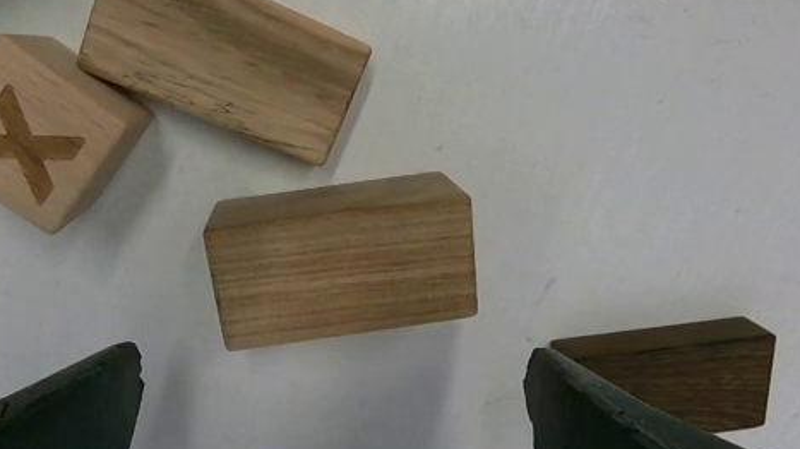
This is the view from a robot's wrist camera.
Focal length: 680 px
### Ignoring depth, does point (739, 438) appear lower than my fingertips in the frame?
yes

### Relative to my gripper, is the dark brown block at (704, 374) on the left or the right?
right

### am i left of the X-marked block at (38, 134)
no

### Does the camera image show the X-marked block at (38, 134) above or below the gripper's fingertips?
above

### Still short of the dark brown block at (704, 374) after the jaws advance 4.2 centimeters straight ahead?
no

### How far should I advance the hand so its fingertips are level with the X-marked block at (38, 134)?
2.8 centimeters

